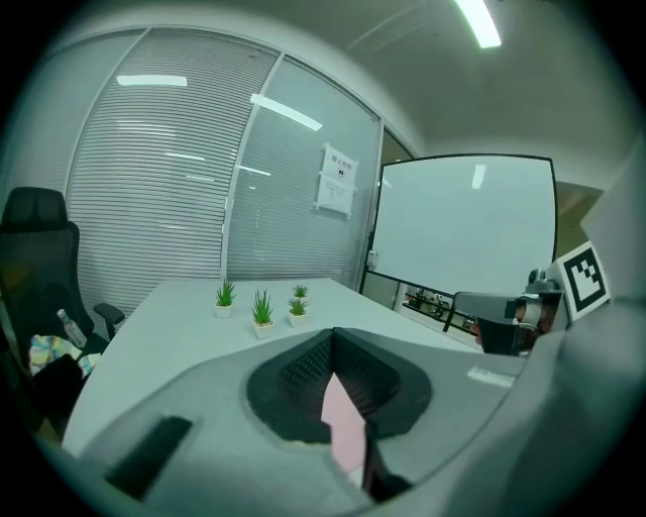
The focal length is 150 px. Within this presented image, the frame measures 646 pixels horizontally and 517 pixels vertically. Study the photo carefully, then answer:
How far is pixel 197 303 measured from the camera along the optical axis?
17.60 inches

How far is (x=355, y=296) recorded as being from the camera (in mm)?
818

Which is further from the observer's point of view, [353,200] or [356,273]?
[356,273]

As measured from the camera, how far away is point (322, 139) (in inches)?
36.70

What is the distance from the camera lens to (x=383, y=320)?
1.897 feet

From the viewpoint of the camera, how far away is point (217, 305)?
1.346 ft

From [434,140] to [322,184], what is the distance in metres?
2.30

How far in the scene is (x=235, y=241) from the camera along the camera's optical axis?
2.537 feet

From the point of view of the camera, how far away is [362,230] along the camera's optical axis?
52.60 inches

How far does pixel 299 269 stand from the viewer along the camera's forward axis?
3.414ft

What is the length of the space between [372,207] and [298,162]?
30.03 inches

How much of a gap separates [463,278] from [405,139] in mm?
1755

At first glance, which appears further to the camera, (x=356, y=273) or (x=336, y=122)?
(x=356, y=273)

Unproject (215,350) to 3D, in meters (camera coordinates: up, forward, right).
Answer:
(-0.228, 0.283, -0.269)

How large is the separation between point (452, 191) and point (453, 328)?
1941 mm

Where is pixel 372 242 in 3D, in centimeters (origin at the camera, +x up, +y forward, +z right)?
(10.7, 117.7, 36.0)

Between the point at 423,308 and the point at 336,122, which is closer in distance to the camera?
the point at 336,122

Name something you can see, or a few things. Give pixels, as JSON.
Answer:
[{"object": "pink shirt", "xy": [343, 423]}]
